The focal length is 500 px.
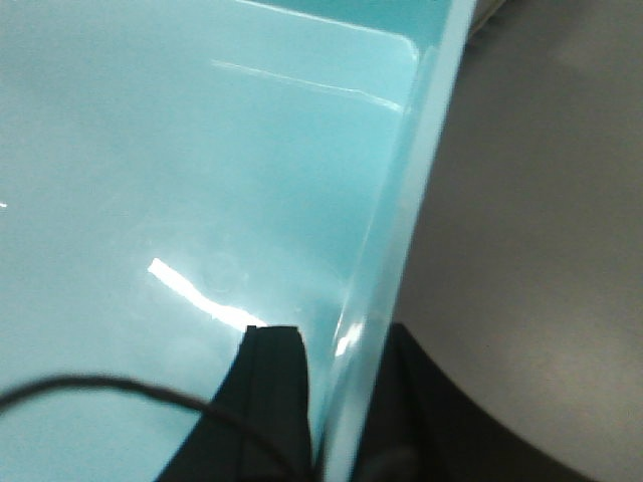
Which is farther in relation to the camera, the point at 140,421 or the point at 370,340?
the point at 140,421

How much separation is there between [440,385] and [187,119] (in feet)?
0.484

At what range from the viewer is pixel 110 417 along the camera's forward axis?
7.13 inches

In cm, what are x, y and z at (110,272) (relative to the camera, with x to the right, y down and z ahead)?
(-7.8, 1.7, 18.4)

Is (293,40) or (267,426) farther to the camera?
(293,40)

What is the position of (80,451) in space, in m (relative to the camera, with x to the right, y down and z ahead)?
(-0.084, 0.078, 0.174)

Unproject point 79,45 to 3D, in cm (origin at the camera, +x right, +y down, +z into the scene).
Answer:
(-9.7, -7.3, 20.2)

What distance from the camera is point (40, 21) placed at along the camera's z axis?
207mm

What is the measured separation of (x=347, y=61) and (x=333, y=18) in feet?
0.058

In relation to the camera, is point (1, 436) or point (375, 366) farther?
point (1, 436)

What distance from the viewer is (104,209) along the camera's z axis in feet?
0.626

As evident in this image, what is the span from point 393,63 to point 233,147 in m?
0.068

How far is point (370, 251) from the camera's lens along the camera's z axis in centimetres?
18.6

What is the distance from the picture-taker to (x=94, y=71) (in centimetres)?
20.0

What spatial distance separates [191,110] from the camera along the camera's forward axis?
195mm

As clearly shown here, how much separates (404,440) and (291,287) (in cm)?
10.5

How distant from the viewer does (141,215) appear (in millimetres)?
188

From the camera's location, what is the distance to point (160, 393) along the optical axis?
0.617ft

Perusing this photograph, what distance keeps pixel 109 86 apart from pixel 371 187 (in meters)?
0.111

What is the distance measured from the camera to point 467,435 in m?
0.070
